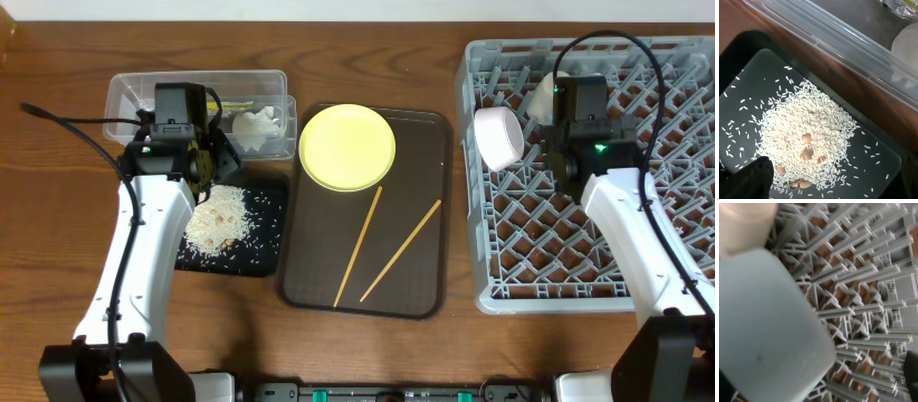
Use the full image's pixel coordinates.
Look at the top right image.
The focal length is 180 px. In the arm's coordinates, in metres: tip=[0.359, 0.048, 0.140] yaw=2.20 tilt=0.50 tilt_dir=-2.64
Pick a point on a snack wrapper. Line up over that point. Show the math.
Snack wrapper: pixel (917, 8)
Where the gripper would land: (827, 131)
Offset right in the picture ≈ 0.106 m
Offset up in the picture ≈ 0.152 m
Picture right, in the arm's axes = (cos(yaw), sin(yaw)) = (cos(2.20), sin(2.20)) = (-0.589, 0.808)
Picture up, in the arm's axes = (-sin(yaw), cos(yaw)) = (-0.808, -0.589)
Move = offset right × picture right + offset up × picture up = 0.106 × (-0.589, 0.808) + 0.152 × (-0.808, -0.589) = (-0.185, -0.004) m
Target = tip + move = (0.359, 0.048) + (-0.185, -0.004) = (0.174, 0.044) m
Length of the move = √((-0.185)² + (-0.004)²) = 0.185 m
Lined up before moving (within 0.02 m)? 0.185 ≥ 0.02, so no
